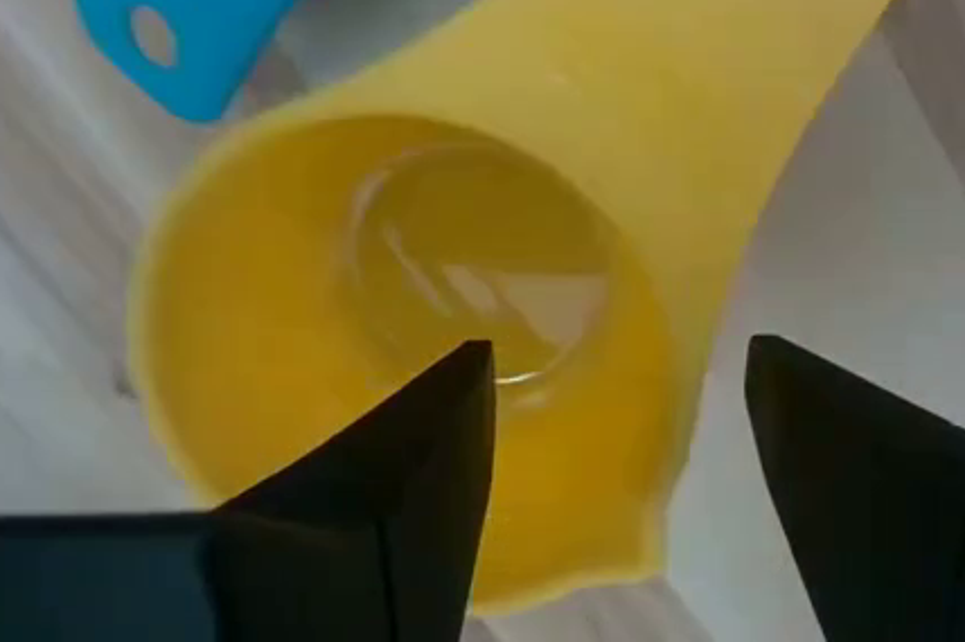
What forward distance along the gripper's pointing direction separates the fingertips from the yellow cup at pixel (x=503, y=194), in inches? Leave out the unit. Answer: 1.3
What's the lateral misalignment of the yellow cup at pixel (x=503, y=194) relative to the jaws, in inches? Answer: 0.8 to the left
